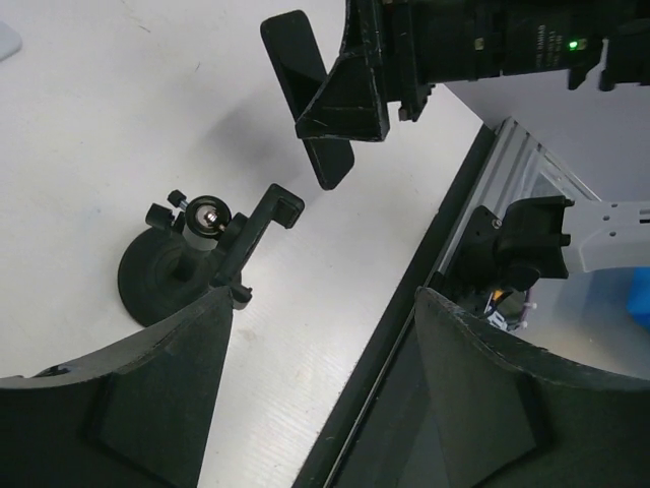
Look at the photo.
depth from camera for the spot at pixel (580, 470)
In metres, please. Use a full sentence.
Answer: The depth of the spot at pixel (580, 470) is 0.058 m.
Pick the farther one: the spot at pixel (379, 255) or the spot at pixel (347, 465). Use a full sentence.
Answer: Between the spot at pixel (379, 255) and the spot at pixel (347, 465), the greater distance from the camera belongs to the spot at pixel (379, 255).
Nearer to camera: the spot at pixel (38, 320), or the spot at pixel (388, 473)? Use a full sentence.
Answer: Of the spot at pixel (38, 320) and the spot at pixel (388, 473), the lower depth value goes to the spot at pixel (38, 320).
does the camera sit more than 0.13 m from the spot at pixel (490, 330)
Answer: No
